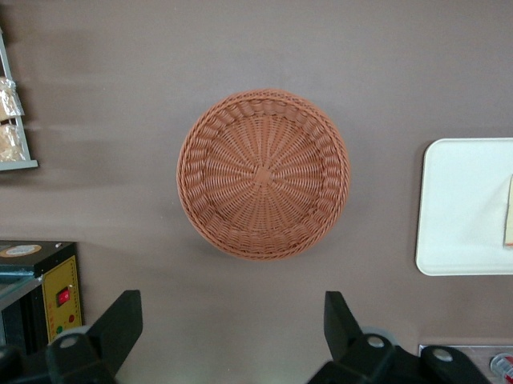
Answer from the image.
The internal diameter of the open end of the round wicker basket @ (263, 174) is 0.273 metres.
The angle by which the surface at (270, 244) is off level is 49°.
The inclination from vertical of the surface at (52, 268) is 2°.
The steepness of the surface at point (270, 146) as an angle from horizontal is 0°.
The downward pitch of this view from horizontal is 80°.
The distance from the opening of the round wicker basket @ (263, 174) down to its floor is 0.046 metres.
